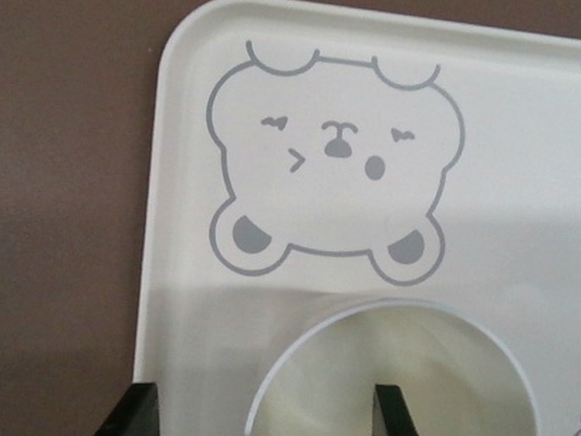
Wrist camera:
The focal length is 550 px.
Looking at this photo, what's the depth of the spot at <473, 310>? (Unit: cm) 22.5 cm
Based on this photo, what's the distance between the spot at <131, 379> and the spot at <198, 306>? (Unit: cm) 3.8 cm
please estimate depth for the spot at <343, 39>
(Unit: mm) 217 mm
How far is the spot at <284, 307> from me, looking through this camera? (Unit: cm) 21.5 cm
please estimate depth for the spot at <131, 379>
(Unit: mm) 211 mm
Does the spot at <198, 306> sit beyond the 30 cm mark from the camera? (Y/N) N
